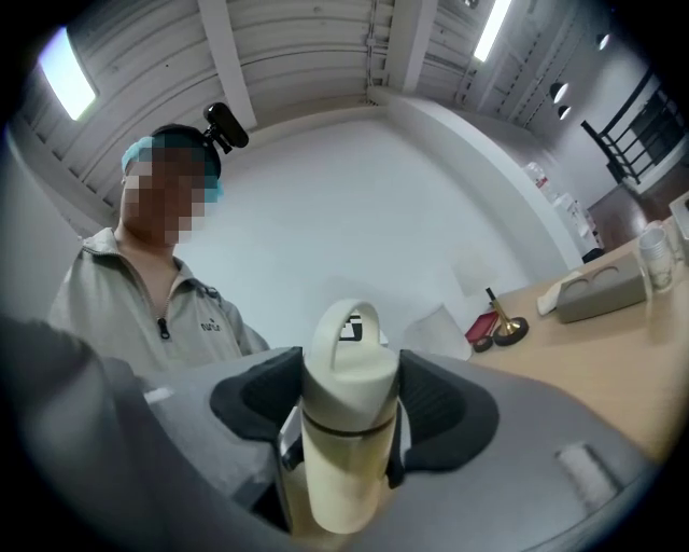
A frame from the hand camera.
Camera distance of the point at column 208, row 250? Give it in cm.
73.0 centimetres
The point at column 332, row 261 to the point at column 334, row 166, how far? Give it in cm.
68.4 centimetres
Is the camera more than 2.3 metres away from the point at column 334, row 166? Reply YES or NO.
NO
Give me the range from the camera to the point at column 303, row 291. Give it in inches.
27.1 inches
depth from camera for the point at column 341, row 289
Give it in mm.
701 millimetres
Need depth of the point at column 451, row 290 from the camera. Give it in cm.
72.8 centimetres
